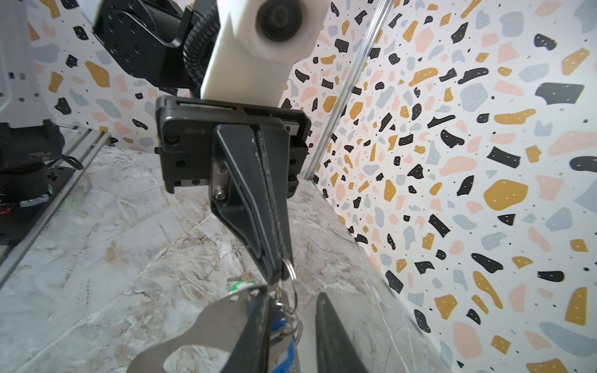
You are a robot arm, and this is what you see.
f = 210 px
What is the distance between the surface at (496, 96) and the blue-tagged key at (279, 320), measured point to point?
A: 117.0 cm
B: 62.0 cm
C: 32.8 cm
B
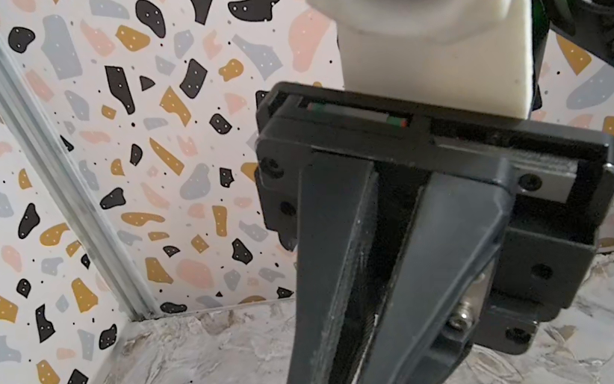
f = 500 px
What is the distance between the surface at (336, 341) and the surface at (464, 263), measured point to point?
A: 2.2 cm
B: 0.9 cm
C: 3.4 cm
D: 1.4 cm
C
